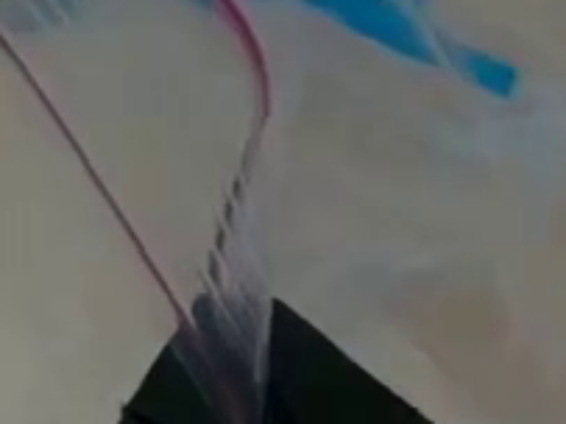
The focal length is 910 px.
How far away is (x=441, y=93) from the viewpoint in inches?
10.53

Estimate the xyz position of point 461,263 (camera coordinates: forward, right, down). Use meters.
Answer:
(0.280, 0.052, 0.015)

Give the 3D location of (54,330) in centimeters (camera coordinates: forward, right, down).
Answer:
(32.9, -8.5, 4.4)

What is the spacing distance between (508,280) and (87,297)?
5.66 inches

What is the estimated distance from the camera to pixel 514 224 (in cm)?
27.2

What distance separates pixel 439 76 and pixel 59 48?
4.96 inches

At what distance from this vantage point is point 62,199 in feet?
1.031

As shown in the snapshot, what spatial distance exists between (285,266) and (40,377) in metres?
0.111

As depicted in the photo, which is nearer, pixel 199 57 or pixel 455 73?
pixel 455 73

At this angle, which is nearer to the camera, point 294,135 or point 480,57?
point 480,57

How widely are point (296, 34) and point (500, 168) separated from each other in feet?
0.234

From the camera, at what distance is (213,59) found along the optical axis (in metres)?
0.286

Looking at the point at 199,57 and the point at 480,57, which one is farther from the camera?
the point at 199,57

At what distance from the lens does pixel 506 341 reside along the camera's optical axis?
0.927 feet

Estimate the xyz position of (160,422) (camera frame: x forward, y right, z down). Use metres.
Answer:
(0.073, -0.010, 0.017)

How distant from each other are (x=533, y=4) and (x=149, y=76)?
0.393 ft

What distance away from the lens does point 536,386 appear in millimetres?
284

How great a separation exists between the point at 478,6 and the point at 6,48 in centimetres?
15.7

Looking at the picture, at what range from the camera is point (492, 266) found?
0.277 metres

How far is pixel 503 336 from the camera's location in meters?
0.282

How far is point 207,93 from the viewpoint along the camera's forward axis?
28.9 centimetres
